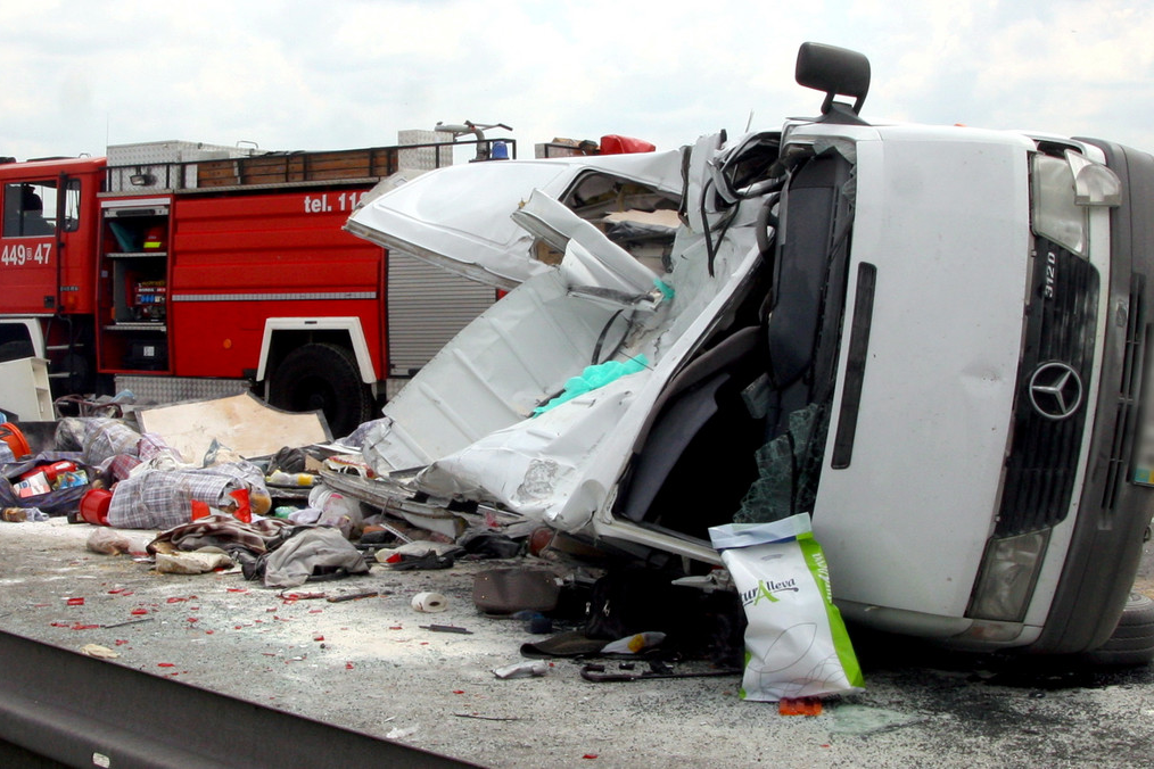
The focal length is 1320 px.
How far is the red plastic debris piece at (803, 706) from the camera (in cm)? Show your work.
Edges: (778, 706), (822, 707)
Actual size ≈ 14.0 cm
Size in pixels = √((822 - 778)² + (707 - 706)²) = 44 px
Distance = focal length · actual size / size in pixels = 1320 · 14.0 / 44 = 420.0 cm
